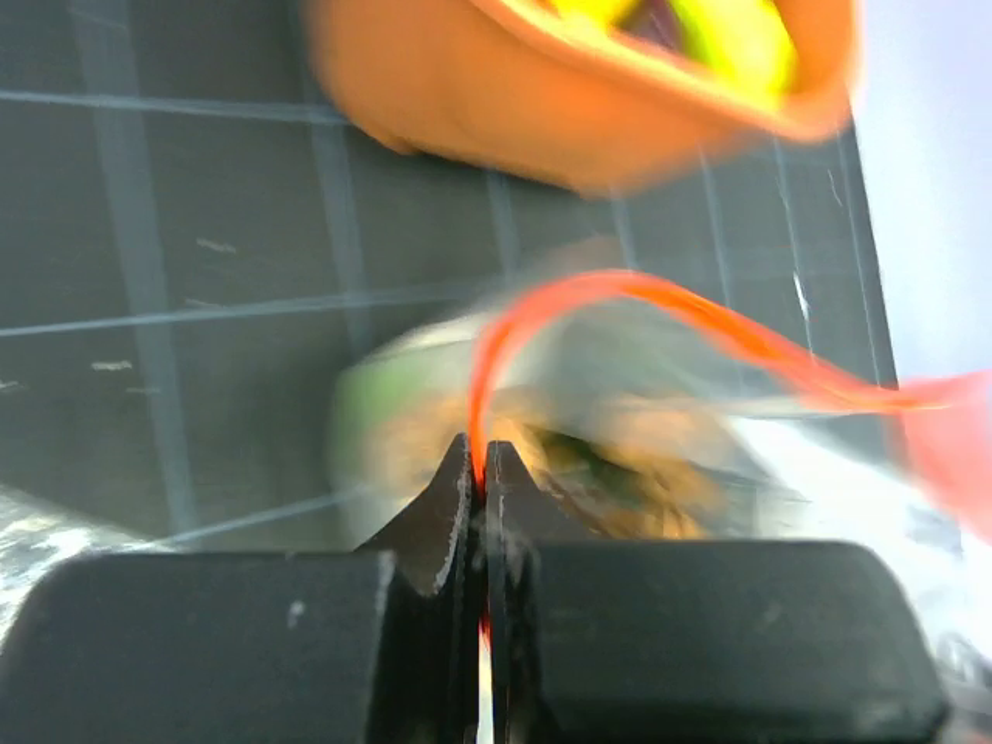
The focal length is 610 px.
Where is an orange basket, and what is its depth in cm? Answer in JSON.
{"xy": [493, 84], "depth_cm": 26.8}
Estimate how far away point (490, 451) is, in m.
0.13
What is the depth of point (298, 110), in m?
0.34
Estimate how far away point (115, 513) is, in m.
0.28
